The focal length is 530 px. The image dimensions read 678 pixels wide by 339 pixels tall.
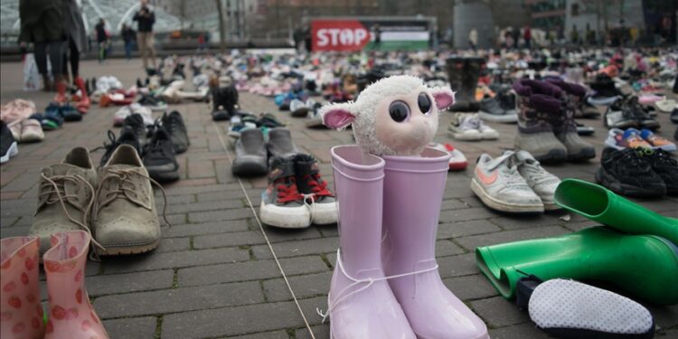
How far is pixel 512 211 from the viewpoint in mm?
2631

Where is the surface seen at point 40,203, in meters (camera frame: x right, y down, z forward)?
(-1.21, 0.14, 2.14)

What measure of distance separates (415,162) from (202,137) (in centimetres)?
397

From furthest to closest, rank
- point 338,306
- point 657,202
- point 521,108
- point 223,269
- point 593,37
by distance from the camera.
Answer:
point 593,37
point 521,108
point 657,202
point 223,269
point 338,306

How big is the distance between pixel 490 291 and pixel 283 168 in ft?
3.90

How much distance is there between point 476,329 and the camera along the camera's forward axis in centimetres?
141

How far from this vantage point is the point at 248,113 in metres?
5.27

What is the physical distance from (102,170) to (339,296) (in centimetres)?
137

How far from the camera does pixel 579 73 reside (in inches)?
318

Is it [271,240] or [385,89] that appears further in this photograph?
[271,240]

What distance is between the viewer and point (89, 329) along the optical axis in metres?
1.29

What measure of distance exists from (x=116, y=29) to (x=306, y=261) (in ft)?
170

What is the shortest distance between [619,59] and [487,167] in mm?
11894

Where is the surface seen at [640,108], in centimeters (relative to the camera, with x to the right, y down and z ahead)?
(290, -59, 509)

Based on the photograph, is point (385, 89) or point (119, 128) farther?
point (119, 128)

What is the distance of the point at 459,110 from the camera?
6.84 metres

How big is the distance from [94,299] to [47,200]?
559 millimetres

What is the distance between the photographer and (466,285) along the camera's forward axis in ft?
6.30

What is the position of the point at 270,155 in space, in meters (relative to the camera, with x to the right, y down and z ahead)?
(-0.47, -0.09, 3.64)

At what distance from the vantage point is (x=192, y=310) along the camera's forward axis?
5.72ft

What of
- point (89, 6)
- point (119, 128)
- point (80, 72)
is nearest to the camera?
point (119, 128)

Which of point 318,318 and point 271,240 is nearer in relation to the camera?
point 318,318

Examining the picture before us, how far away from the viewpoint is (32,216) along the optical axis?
2766 mm
